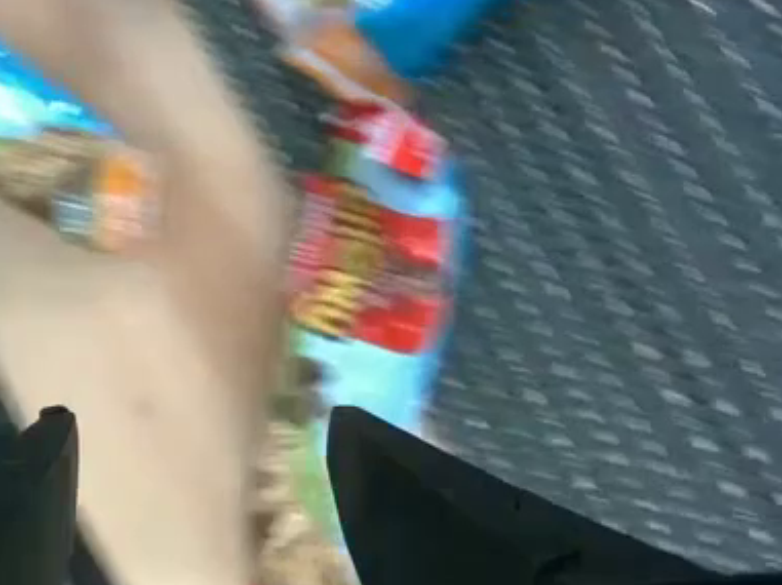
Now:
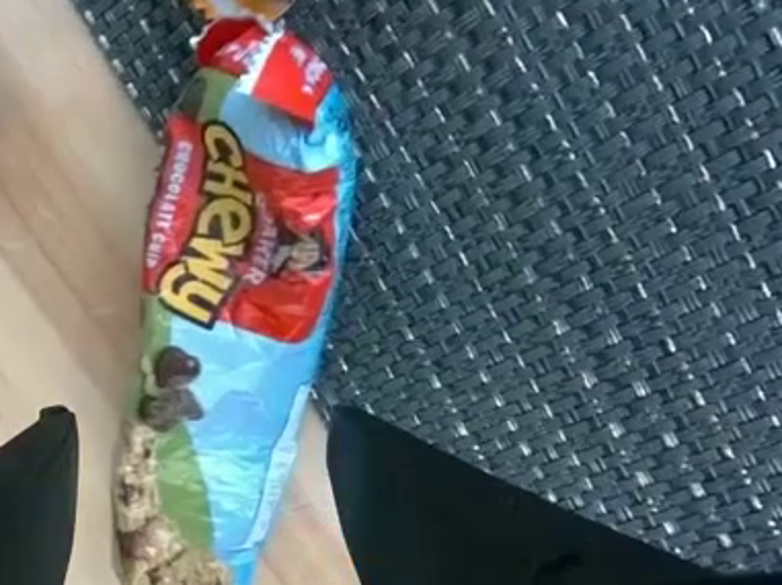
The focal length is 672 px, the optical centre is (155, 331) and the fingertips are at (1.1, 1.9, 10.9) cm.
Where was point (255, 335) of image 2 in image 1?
[380, 348]
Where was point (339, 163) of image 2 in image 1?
[449, 210]
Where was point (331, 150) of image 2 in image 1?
[441, 200]
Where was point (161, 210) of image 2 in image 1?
[301, 249]
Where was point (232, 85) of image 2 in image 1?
[359, 150]
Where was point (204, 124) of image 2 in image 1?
[335, 181]
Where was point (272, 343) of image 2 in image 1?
[394, 354]
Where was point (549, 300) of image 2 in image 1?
[628, 325]
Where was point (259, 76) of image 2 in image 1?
[381, 144]
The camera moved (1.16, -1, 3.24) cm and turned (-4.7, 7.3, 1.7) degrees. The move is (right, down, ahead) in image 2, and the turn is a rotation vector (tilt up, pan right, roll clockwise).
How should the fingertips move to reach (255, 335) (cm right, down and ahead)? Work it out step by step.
Match in image 1: (380, 348)
Lens distortion: small
Without the rotation = (380, 348) rotated by (4.7, -7.3, -1.7) degrees = (288, 288)
Disparity in y = 288 - 335 = -47 px
Pixels from centre = 288 - 331 = -43 px
Depth = (focal length · move down - pixels from centre · move ahead) / disparity = (672 · (-1) - (-43) · 3.24) / (-47) = (-672 - (-139.32)) / (-47) = -532.68 / (-47) = 11.3 cm
Right of the camera = (x - centre x) · depth / focal length = (255 - 155) · 11.3 / 672 = 1.7 cm
Down from the camera = (y - centre y) · depth / focal length = (335 - 331) · 11.3 / 672 = 0.1 cm
From the fingertips = (right, down, depth) - fingertips = (1.7, 0.1, 11.3) - (1.1, 1.9, 10.9) = (0.6, -1.8, 0.4) cm
Is that point where the fingertips would close? maybe
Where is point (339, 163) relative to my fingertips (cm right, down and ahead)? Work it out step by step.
Match in image 1: (449, 210)
Lens distortion: small, but the parallax is too slight for a reliable depth
Depth ≈ 9.9 cm
Right of the camera = (x - centre x) · depth / focal length = (339 - 155) · 9.9 / 672 = 2.7 cm
Down from the camera = (y - centre y) · depth / focal length = (163 - 331) · 9.9 / 672 = -2.5 cm
From the fingertips = (right, down, depth) - fingertips = (2.7, -2.5, 9.9) - (1.1, 1.9, 10.9) = (1.6, -4.4, -1.0) cm
Is that point where the fingertips would close? no
